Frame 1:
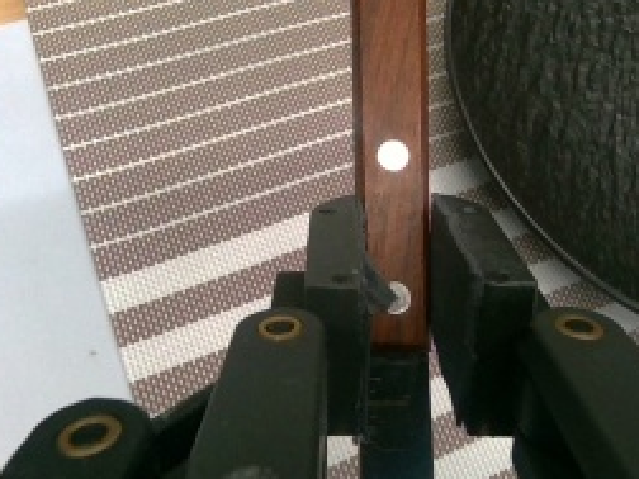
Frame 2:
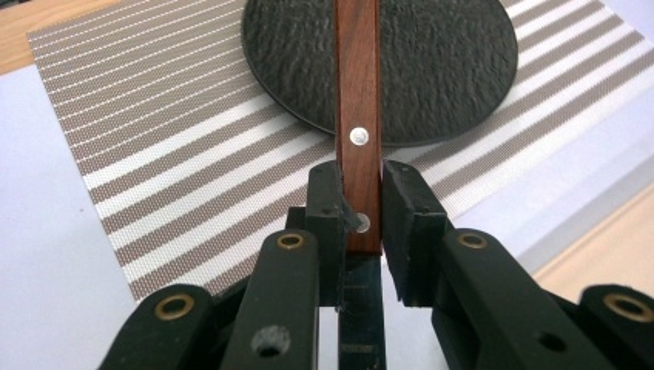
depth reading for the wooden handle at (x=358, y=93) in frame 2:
10.0 centimeters
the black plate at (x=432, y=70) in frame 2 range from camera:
25.3 centimeters
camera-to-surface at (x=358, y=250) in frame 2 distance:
9.4 centimeters
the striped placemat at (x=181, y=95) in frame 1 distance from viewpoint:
20.5 centimeters
